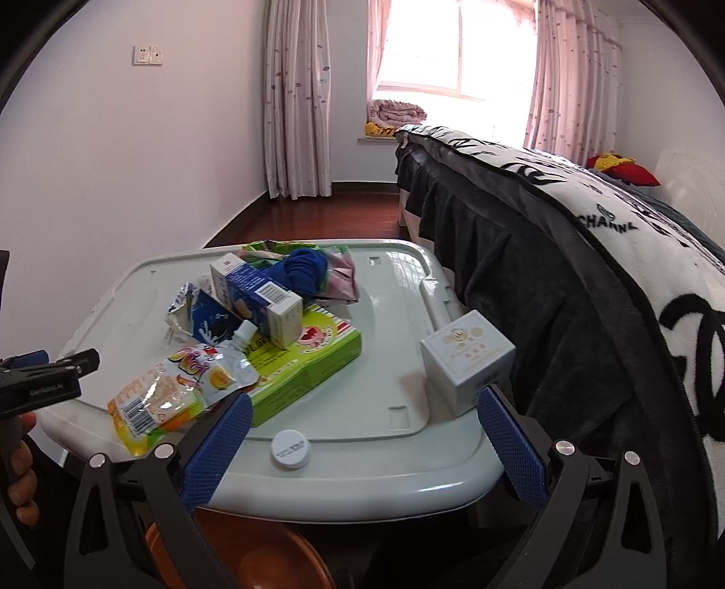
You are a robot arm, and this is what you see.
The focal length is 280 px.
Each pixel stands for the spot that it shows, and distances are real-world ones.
**Measure how far pixel x=335, y=158 and pixel x=410, y=441 are from each other. Tell me briefly.**
Around 209.4 centimeters, point to point.

**Depth comparison between pixel x=539, y=193 and pixel x=335, y=158: which is farther? Tell me briefly.**
Pixel x=335, y=158 is farther.

**How much distance separates the camera from pixel x=285, y=276? Tell me briefly.**
Approximately 28.8 centimeters.

**What's the depth to pixel x=195, y=349? Tell me briefly.**
Its depth is about 21.5 centimeters.

**How far from pixel x=539, y=193 is pixel x=414, y=409? Tell me briefly.**
About 24.9 centimeters, straight-line.

**what depth is pixel x=410, y=441 at
Tell me briefly.**
It's about 22.4 centimeters away.

**Now find how far pixel x=454, y=354 is from pixel x=285, y=276. Tell me briefly.**
Close to 18.8 centimeters.

**Does pixel x=414, y=409 lie beyond 40 centimeters of the camera?**
No.

